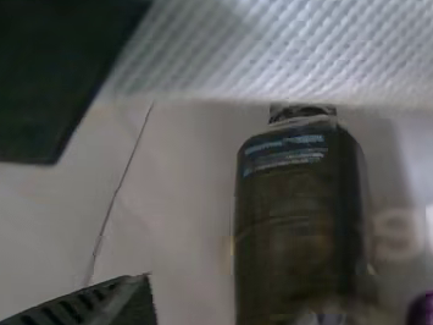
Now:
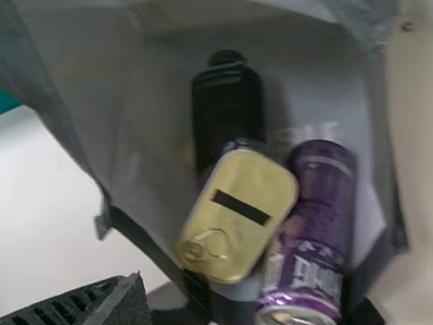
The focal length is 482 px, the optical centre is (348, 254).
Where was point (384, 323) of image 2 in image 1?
out of view
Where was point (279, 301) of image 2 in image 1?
out of view
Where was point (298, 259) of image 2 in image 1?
out of view
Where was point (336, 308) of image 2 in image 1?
out of view
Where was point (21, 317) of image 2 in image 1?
on the gripper
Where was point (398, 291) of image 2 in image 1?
out of view
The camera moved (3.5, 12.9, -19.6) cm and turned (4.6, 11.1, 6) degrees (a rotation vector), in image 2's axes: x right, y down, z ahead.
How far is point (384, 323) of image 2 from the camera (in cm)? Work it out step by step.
Same point in image 1: out of view, so can't triangulate
Depth ~ 35.1 cm
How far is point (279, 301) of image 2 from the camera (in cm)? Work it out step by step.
Same point in image 1: out of view, so can't triangulate
Depth ~ 30.2 cm
